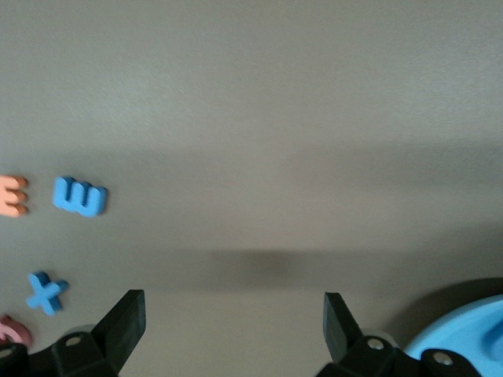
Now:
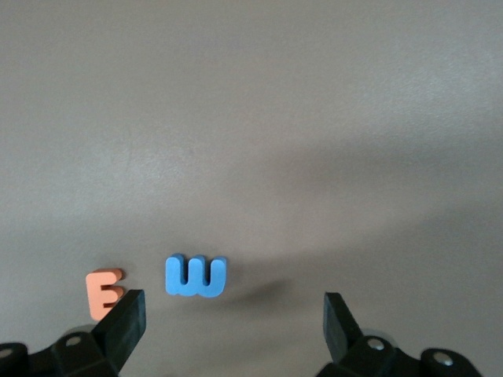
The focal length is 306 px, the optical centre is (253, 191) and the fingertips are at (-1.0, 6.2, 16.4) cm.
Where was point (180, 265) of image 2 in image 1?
[66, 185]
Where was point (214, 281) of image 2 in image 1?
[91, 205]
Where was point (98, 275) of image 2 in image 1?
[4, 179]
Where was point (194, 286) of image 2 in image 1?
[75, 204]
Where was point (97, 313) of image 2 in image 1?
[0, 208]
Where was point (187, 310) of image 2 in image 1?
[68, 222]
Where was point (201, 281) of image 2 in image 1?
[80, 202]
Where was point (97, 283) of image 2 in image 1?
[2, 184]
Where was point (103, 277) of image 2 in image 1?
[7, 181]
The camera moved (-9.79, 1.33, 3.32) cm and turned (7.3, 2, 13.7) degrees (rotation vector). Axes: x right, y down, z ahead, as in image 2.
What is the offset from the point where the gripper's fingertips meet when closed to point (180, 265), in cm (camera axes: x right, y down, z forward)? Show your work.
Same point in image 1: (66, 185)
Lens distortion: small
Without the rotation = (66, 185) rotated by (-7.3, -2, -13.7) degrees = (57, 272)
Disparity in x = 57 - 180 = -123 px
Pixels from centre = 57 - 253 = -196 px
Depth = (focal length · move right - pixels from centre · move ahead) / disparity = (306 · (-9.79) - (-196) · 3.32) / (-123) = (-2995.74 - (-650.72)) / (-123) = -2345.02 / (-123) = 19.1 cm
Right of the camera = (x - centre x) · depth / focal length = (180 - 253) · 19.1 / 306 = -4.6 cm
Down from the camera = (y - centre y) · depth / focal length = (265 - 191) · 19.1 / 306 = 4.6 cm
Offset = (right, down, depth) - fingertips = (-4.6, 4.6, 19.1) - (-1.0, 6.2, 16.4) = (-3.6, -1.6, 2.7) cm
Between the fingers? no
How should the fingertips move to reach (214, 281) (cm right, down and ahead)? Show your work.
Same point in image 1: (91, 205)
Lens distortion: small
Without the rotation = (91, 205) rotated by (-7.3, -2, -13.7) degrees = (86, 286)
Disparity in x = 86 - 214 = -128 px
Pixels from centre = 86 - 253 = -167 px
Depth = (focal length · move right - pixels from centre · move ahead) / disparity = (306 · (-9.79) - (-167) · 3.32) / (-128) = (-2995.74 - (-554.44)) / (-128) = -2441.3 / (-128) = 19.1 cm
Right of the camera = (x - centre x) · depth / focal length = (214 - 253) · 19.1 / 306 = -2.4 cm
Down from the camera = (y - centre y) · depth / focal length = (281 - 191) · 19.1 / 306 = 5.6 cm
Offset = (right, down, depth) - fingertips = (-2.4, 5.6, 19.1) - (-1.0, 6.2, 16.4) = (-1.4, -0.6, 2.7) cm
Between the fingers? no
